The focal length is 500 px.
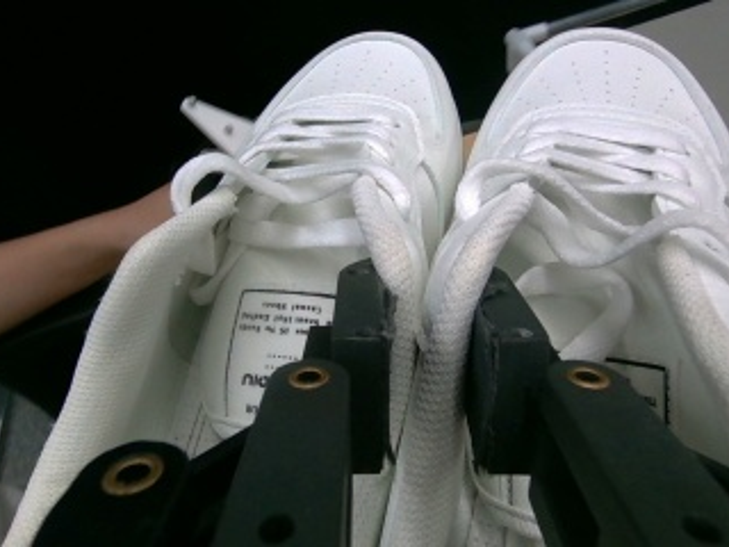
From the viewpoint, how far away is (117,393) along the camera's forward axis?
0.096m

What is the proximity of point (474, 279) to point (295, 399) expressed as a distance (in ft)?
0.144

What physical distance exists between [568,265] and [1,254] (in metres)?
0.474

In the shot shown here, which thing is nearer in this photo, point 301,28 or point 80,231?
point 80,231

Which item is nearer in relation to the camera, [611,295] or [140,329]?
[140,329]

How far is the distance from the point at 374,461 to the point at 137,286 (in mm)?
56

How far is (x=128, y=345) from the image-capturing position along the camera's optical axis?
0.320ft

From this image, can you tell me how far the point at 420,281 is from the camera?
0.354ft

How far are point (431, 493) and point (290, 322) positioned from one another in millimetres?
70

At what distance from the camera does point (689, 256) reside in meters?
0.102

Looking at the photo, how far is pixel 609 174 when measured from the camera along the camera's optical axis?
5.36 inches

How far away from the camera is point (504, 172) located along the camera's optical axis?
0.138 m

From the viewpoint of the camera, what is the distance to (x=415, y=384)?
0.310 feet

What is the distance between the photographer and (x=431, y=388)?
9.1 cm

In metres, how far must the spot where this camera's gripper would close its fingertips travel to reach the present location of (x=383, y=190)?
0.038

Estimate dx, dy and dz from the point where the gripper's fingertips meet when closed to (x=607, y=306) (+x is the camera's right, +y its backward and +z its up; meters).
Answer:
(0.050, -0.013, -0.002)

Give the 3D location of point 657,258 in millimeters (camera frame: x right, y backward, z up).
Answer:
(65, -107, 3)

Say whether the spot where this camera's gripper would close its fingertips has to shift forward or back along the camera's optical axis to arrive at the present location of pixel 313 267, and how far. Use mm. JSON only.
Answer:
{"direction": "forward", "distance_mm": 43}

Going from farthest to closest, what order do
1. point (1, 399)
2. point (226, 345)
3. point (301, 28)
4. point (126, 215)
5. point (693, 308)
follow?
point (1, 399) > point (301, 28) > point (126, 215) > point (226, 345) > point (693, 308)

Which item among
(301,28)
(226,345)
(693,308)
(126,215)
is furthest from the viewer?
(301,28)

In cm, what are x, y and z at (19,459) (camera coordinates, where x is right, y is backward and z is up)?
(-74.2, -108.1, -40.0)

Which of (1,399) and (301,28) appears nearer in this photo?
(301,28)

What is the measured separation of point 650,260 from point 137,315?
0.369 ft

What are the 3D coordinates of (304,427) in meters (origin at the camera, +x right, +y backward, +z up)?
(-0.007, -0.062, -0.019)

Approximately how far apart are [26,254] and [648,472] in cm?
49.8

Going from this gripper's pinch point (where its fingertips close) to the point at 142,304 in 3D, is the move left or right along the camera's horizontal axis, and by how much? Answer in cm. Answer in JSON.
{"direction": "left", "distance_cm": 5.6}

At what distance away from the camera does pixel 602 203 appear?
0.134m
